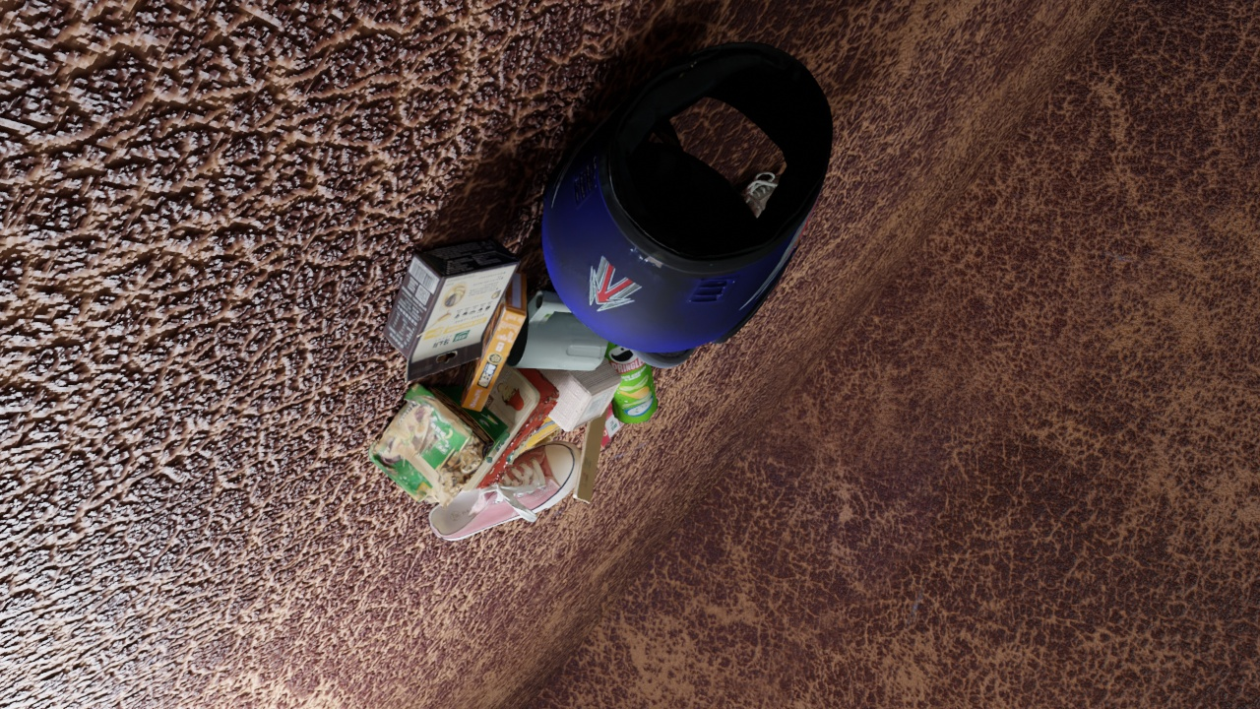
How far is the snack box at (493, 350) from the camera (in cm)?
100.2
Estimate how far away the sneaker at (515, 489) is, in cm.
128.9
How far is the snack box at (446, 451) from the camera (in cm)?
105.7
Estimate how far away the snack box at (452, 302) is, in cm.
89.7
